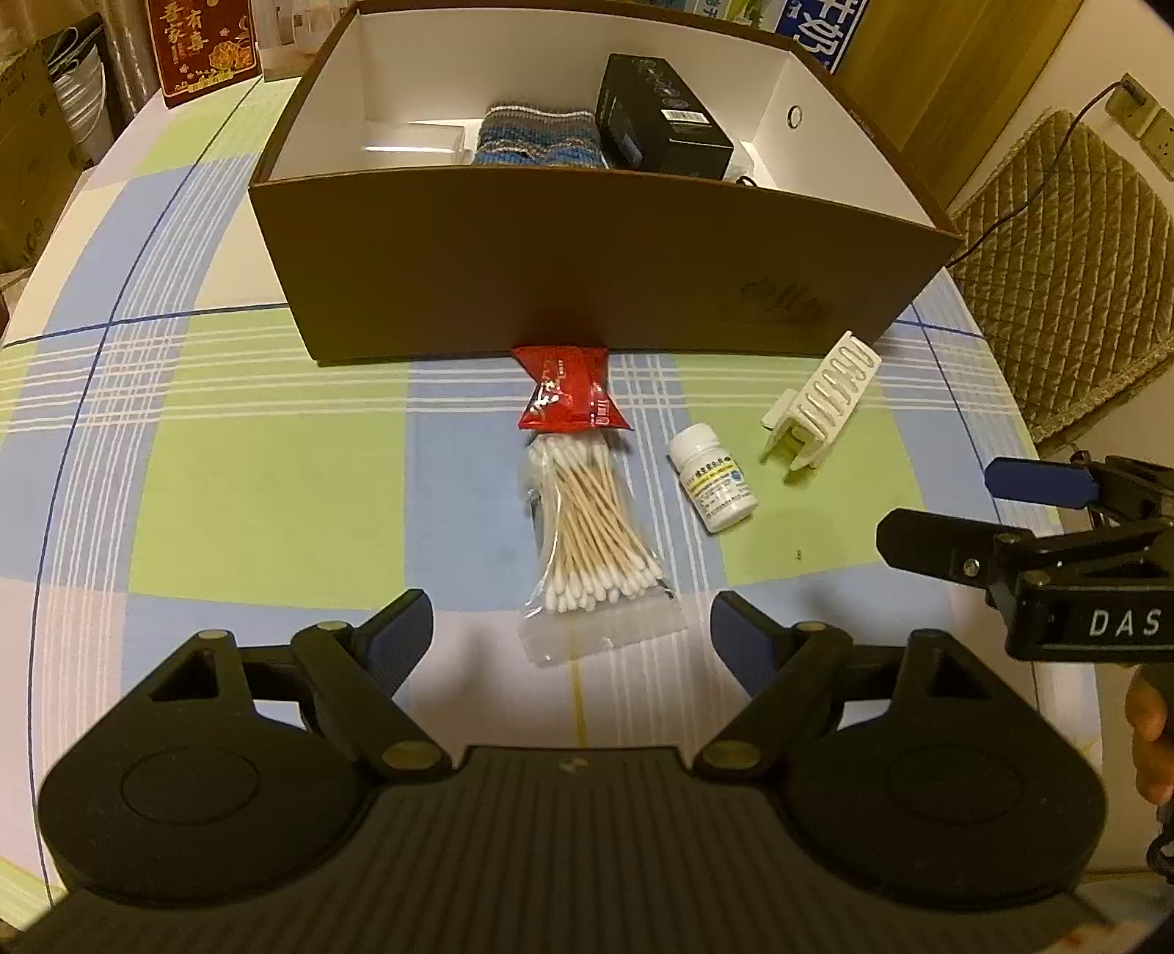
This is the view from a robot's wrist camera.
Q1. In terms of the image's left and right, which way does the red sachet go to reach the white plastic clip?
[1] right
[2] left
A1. 1

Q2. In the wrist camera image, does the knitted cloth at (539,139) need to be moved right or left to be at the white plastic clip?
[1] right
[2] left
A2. 1

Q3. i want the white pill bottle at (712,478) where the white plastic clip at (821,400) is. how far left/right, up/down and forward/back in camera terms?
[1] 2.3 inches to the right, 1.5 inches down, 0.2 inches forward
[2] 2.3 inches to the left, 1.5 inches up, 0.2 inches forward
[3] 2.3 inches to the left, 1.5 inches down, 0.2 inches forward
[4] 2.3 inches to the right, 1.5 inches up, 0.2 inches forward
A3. 4

